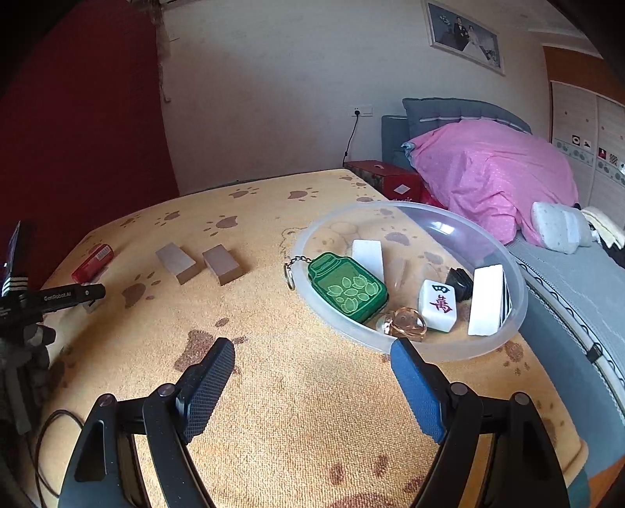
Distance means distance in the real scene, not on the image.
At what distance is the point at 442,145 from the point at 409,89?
2.272ft

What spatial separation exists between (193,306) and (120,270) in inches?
7.58

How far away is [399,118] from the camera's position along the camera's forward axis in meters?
1.41

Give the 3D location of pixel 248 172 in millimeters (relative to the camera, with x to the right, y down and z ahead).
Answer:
(-470, -737, 1572)

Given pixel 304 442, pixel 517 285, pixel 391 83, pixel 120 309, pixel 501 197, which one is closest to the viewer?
pixel 304 442

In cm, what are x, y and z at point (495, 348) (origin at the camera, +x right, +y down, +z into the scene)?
(11.7, 4.7, 11.8)

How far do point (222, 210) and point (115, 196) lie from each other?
2.784 feet

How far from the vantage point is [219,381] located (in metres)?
0.09

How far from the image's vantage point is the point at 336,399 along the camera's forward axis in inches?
5.55

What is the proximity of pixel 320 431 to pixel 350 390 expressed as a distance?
0.114ft

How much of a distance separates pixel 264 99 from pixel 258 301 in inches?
64.65

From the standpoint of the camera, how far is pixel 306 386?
150 millimetres

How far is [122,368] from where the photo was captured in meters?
0.15

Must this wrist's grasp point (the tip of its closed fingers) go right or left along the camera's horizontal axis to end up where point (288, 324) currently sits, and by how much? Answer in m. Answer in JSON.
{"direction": "left", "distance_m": 0.022}

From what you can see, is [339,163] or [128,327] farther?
[339,163]

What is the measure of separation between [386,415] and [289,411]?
0.200 ft

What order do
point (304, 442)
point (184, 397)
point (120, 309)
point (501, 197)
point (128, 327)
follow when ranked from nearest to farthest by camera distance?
1. point (184, 397)
2. point (304, 442)
3. point (128, 327)
4. point (120, 309)
5. point (501, 197)

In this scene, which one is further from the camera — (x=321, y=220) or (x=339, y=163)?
(x=339, y=163)

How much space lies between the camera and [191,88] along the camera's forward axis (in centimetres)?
110.7

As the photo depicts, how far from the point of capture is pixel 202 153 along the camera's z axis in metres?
1.41

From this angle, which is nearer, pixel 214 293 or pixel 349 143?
pixel 214 293

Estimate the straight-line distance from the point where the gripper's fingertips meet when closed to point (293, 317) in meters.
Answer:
0.07

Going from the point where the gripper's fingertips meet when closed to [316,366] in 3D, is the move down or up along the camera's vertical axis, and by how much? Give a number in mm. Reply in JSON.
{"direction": "down", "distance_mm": 28}

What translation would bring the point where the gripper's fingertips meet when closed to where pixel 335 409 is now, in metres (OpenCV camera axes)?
(0.012, 0.048, 0.005)

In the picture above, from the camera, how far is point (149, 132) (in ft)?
3.32

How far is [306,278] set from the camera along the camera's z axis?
18.4 centimetres

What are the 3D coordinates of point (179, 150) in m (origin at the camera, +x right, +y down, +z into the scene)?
(-0.949, -0.887, 1.346)
